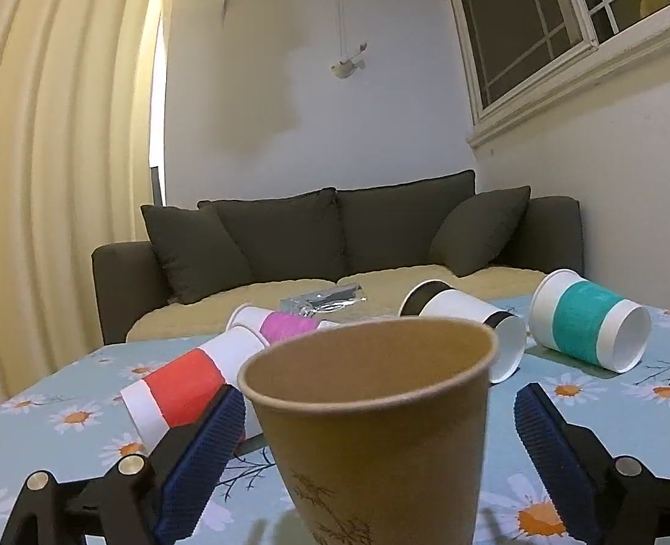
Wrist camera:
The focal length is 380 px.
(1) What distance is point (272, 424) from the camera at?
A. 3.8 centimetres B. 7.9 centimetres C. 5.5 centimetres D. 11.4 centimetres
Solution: B
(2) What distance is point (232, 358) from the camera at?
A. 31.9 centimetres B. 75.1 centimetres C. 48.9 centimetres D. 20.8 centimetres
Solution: D
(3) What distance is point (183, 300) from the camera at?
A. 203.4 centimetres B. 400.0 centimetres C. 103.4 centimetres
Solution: C
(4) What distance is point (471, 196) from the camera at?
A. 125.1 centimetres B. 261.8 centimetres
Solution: A
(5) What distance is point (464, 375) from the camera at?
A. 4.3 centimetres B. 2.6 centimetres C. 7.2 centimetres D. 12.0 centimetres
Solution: C
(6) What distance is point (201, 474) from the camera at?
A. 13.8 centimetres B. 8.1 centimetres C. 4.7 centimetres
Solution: B
